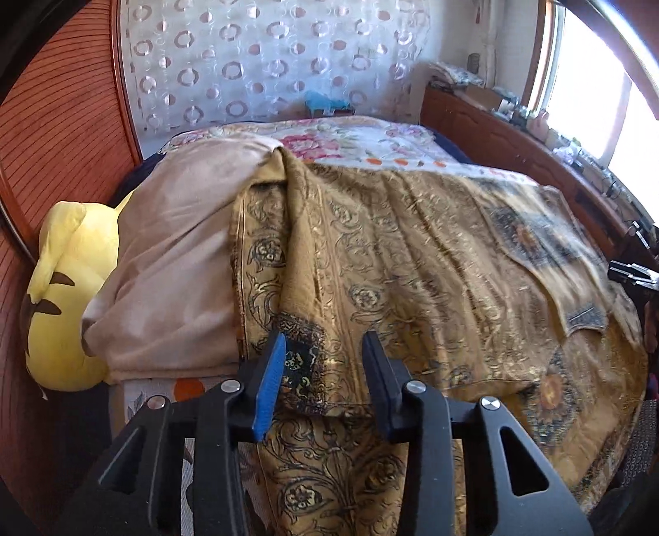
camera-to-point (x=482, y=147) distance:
134 centimetres.
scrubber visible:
False.
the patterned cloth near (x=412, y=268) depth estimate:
18 centimetres.
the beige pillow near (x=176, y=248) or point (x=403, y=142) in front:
The beige pillow near (x=176, y=248).
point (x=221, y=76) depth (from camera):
124 centimetres.
